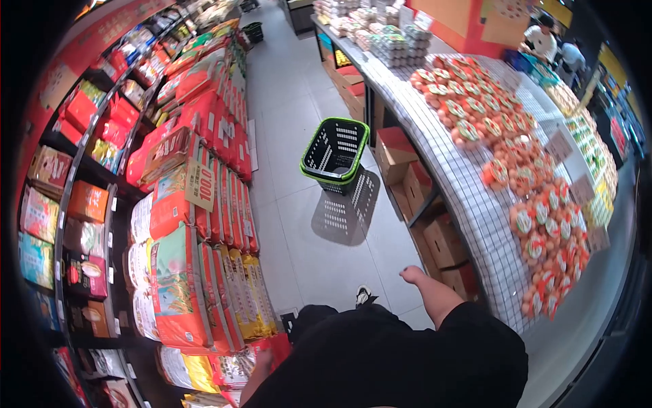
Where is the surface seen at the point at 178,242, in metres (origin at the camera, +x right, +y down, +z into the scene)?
(-0.772, 0.174, 0.803)

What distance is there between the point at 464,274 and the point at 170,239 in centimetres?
163.4

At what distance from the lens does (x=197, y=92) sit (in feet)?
4.604

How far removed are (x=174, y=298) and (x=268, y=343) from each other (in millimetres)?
694

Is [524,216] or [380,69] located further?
[380,69]

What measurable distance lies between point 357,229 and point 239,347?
120.3cm

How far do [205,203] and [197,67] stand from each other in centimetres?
158.4

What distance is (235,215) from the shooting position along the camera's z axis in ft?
4.721

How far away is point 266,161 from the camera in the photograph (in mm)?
2015

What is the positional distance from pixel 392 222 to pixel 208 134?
1559 mm

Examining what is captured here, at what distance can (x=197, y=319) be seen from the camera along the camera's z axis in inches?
26.87

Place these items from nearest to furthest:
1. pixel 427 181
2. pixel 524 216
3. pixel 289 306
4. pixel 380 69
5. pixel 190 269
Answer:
pixel 524 216, pixel 190 269, pixel 380 69, pixel 427 181, pixel 289 306

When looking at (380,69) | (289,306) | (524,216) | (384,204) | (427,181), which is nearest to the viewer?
(524,216)

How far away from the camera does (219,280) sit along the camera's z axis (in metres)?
0.998

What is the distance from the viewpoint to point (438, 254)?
1.269 meters

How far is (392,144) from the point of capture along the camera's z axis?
4.363ft

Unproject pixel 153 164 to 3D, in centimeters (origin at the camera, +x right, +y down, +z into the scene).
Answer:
(-108.6, -25.1, 87.0)

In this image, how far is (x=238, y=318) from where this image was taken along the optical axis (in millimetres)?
1040

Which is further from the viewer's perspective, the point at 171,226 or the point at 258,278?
the point at 258,278

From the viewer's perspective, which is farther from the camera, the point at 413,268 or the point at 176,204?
the point at 176,204

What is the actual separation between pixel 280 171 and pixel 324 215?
0.613 m

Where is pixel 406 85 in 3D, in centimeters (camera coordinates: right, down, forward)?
(38.2, -65.0, 93.3)

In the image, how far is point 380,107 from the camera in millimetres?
1312
